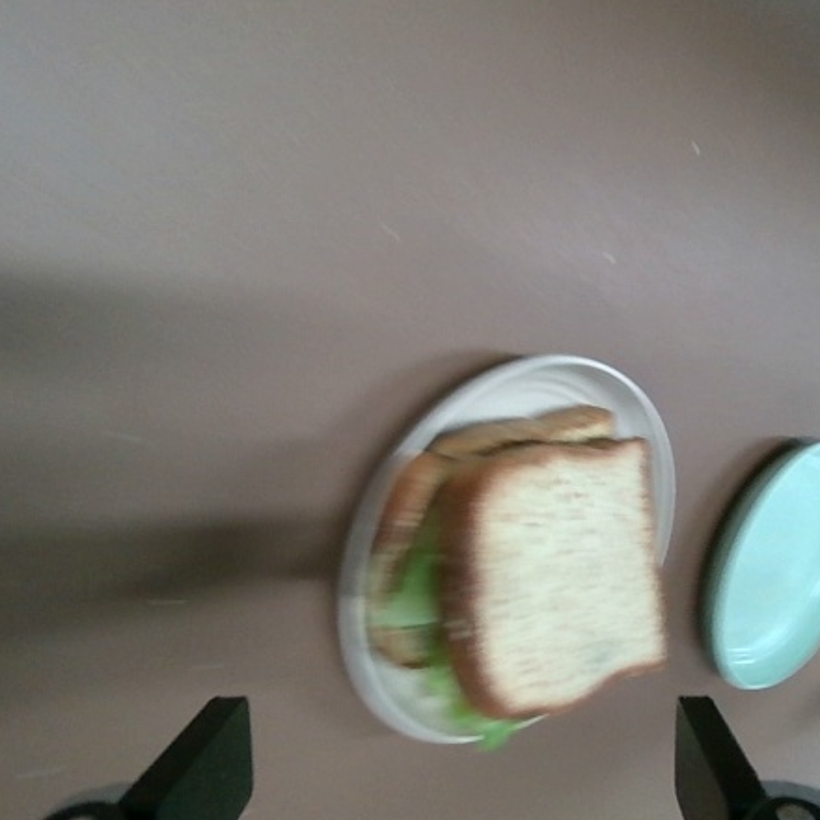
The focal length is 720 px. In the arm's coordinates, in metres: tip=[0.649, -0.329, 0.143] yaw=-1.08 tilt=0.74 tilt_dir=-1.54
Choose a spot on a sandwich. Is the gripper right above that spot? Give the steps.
Sandwich: at (515, 589)
Where the gripper would land: (229, 485)
Gap right in the image ≈ 0.082 m
Gap up in the image ≈ -0.047 m
Image right, in the arm's axes = (cos(yaw), sin(yaw)) = (cos(-1.08), sin(-1.08)) = (0.471, -0.882)
Image up, in the arm's axes = (-sin(yaw), cos(yaw)) = (0.882, 0.471)
Move = gap right × image right + gap up × image up = 0.082 × (0.471, -0.882) + (-0.047) × (0.882, 0.471) = (-0.003, -0.094) m
Goal = tip + move = (0.649, -0.329) + (-0.003, -0.094) = (0.646, -0.423) m
Distance to move = √((-0.003)² + (-0.094)²) = 0.094 m
Lined up (within 0.02 m)? 0.094 ≥ 0.02, so no
